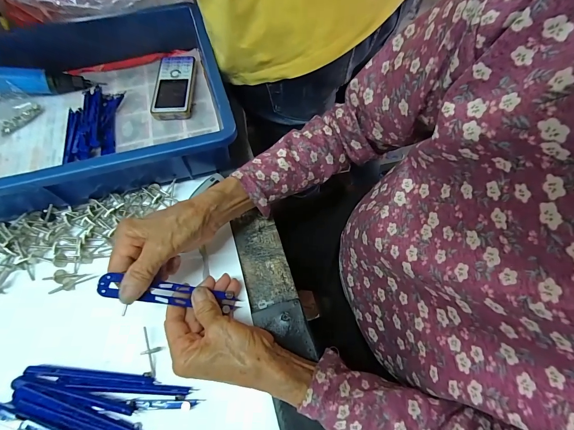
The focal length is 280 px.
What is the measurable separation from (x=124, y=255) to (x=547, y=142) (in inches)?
12.20

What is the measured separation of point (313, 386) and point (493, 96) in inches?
9.34

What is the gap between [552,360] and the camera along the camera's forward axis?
6.60 inches

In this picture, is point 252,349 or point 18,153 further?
point 18,153

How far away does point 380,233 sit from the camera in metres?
0.269

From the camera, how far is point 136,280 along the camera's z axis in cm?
24.3

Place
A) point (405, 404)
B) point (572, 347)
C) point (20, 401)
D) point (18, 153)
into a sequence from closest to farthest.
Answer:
point (572, 347) → point (405, 404) → point (20, 401) → point (18, 153)

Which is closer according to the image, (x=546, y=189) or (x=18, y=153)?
(x=546, y=189)

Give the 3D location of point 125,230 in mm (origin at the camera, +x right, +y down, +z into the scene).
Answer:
(-143, 14, 250)

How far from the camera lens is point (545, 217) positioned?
0.155 metres

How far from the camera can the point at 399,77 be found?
24.5cm

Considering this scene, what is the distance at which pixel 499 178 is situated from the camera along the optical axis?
182mm

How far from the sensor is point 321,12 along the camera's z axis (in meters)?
0.295

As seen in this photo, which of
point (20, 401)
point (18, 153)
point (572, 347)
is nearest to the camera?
point (572, 347)

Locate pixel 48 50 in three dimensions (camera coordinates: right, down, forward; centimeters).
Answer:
(-41.0, -28.3, 48.4)

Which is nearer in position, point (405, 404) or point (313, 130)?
point (405, 404)

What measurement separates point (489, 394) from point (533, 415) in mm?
24

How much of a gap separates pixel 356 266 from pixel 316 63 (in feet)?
0.787

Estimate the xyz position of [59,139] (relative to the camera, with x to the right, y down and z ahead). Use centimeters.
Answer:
(-32.8, -10.9, 40.7)

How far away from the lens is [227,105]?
0.339 metres

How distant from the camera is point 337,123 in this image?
1.044 ft

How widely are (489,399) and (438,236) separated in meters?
0.113

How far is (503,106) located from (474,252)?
0.316 feet
